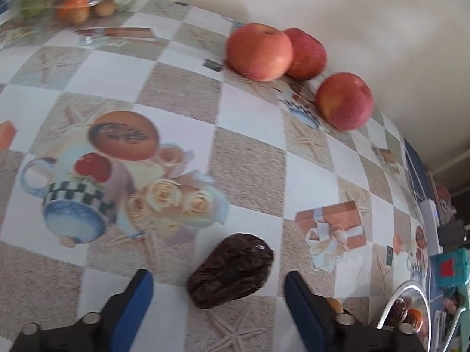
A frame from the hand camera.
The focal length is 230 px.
Q1. distance camera the dark wrinkled date @ x=236, y=269
(Unit: cm) A rough figure will do.
A1. 12 centimetres

Q2. Any idea how wide the dark wrinkled date @ x=236, y=269 is? (Unit: cm) A rough figure will do.
A2. 3 centimetres

Q3. Please tell me how long the dark wrinkled date @ x=236, y=269 is. (Unit: cm) A rough figure will do.
A3. 5 centimetres

